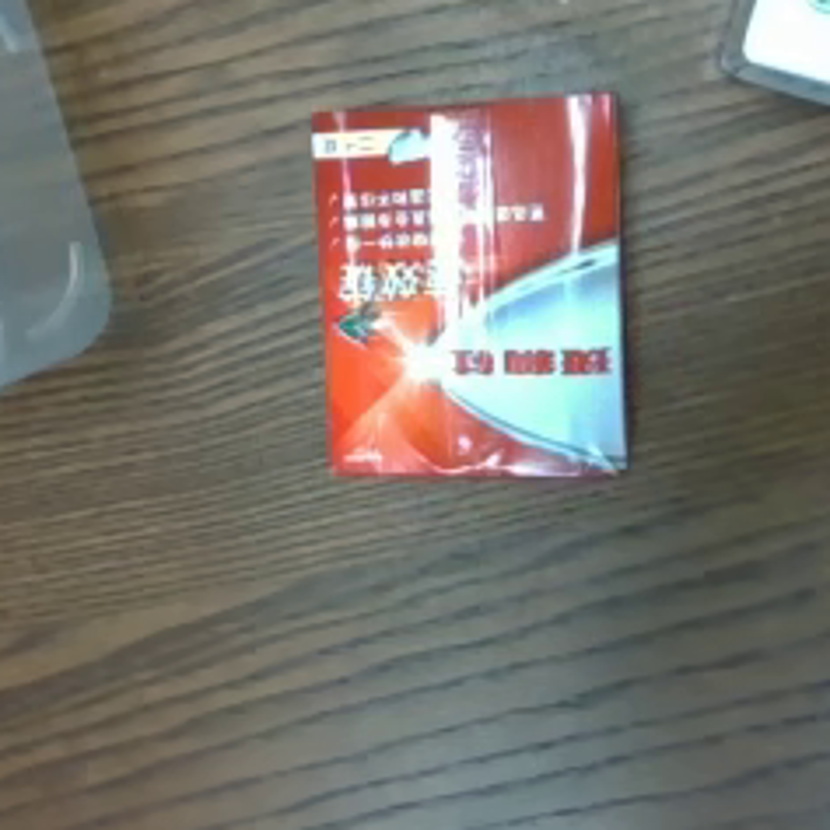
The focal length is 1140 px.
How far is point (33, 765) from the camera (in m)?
0.331
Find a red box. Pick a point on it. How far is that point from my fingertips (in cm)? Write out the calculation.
Where the fingertips would meet: pixel (355, 671), depth ~ 9.5 cm
Red box: pixel (464, 190), depth ~ 25.8 cm
Forward = object depth - fingertip depth = 25.8 - 9.5 = 16.3 cm
Right of the fingertips ~ 2.4 cm
Down from the fingertips ~ -4.9 cm
Distance = sqrt(forward**2 + right**2 + down**2) = sqrt(16.3**2 + 2.4**2 + (-4.9)**2) = 17.2 cm
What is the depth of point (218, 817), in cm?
31.9
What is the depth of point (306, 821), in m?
0.313
